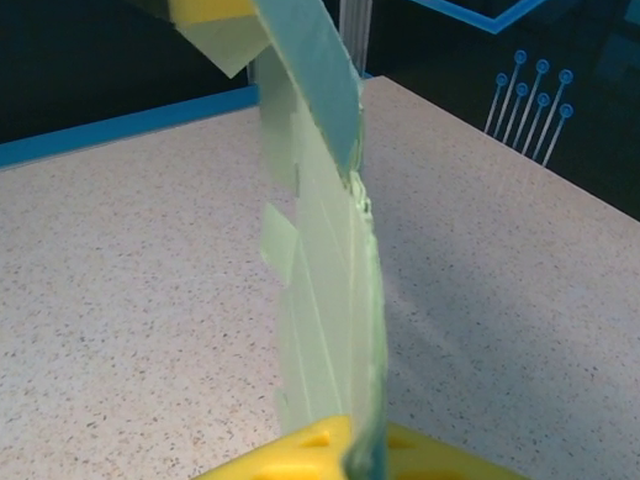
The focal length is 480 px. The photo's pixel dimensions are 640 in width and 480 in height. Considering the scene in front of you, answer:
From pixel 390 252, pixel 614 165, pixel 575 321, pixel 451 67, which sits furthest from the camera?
pixel 451 67

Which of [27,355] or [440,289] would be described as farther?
[440,289]

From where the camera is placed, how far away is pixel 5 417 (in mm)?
372

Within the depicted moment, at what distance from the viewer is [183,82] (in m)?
0.787

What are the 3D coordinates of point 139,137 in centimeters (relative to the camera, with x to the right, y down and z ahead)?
(-25.0, -14.2, 69.6)

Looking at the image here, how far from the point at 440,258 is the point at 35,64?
1.896 feet

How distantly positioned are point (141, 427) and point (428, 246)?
1.108ft

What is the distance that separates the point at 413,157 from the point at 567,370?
0.366m

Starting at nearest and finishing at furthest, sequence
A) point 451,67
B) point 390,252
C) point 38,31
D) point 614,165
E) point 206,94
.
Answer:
point 390,252, point 614,165, point 38,31, point 451,67, point 206,94

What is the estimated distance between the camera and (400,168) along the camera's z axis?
0.658 metres

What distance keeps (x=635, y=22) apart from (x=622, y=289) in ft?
0.981

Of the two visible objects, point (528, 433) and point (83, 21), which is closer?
point (528, 433)

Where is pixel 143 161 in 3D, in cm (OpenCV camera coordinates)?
(-22.9, -10.2, 64.9)

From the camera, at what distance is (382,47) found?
0.877 meters

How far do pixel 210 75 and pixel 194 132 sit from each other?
0.149 meters

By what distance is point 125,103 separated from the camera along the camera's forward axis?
0.754m

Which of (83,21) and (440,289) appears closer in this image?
(440,289)

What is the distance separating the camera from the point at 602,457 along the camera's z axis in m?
0.354

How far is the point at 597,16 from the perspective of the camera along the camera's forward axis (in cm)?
55.7

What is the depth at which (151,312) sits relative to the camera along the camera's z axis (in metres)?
0.455

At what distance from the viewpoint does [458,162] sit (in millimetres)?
678

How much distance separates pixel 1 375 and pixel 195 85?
542 mm

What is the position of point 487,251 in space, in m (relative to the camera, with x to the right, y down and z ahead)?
(0.190, 0.013, 0.535)
